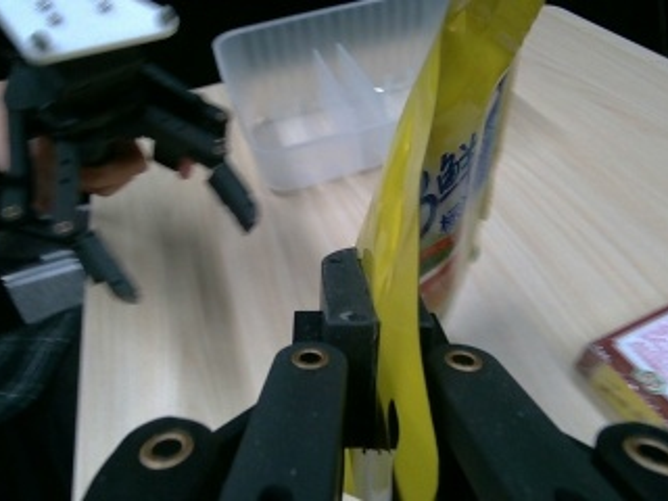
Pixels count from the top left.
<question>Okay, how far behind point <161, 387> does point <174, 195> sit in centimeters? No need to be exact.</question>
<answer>Roughly 13 cm</answer>
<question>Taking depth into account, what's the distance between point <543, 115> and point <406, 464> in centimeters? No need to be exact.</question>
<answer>Roughly 45 cm</answer>
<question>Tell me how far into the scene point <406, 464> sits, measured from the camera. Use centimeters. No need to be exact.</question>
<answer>Roughly 6 cm</answer>
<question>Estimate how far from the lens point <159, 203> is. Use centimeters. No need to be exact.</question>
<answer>Roughly 40 cm</answer>
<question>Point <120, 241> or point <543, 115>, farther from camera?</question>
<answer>Point <543, 115></answer>
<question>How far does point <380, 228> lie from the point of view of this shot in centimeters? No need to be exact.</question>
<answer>Roughly 9 cm</answer>
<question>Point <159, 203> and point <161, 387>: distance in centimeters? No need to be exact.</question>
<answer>Roughly 18 cm</answer>
